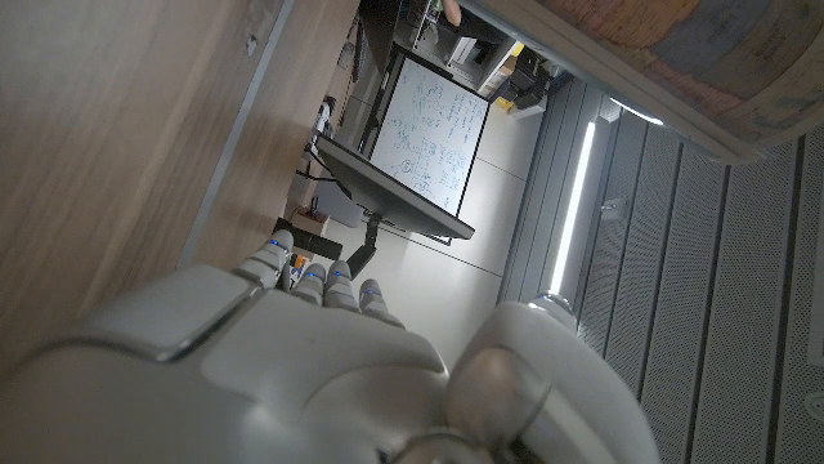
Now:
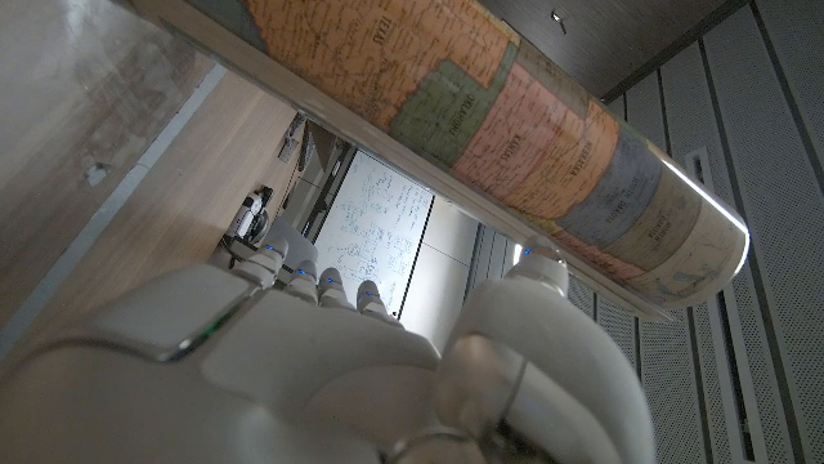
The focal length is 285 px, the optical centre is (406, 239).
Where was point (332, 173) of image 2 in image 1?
[381, 87]
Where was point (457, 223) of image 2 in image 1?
[513, 134]
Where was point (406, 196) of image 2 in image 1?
[458, 106]
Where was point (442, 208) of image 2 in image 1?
[497, 117]
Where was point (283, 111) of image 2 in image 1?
[350, 0]
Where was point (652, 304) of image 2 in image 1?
[746, 143]
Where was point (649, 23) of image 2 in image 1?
out of view
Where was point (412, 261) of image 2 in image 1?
[465, 176]
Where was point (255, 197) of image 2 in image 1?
[325, 105]
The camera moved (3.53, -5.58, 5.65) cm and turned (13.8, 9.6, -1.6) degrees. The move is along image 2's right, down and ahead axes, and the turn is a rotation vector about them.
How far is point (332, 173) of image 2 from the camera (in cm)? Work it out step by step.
Match in image 1: (381, 87)
Lens distortion: small, but non-square pixels can throw off triangulation
Depth ≈ 209.8 cm
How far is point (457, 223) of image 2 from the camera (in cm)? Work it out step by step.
Match in image 1: (513, 134)
Lens distortion: small, but non-square pixels can throw off triangulation
Depth ≈ 265.4 cm
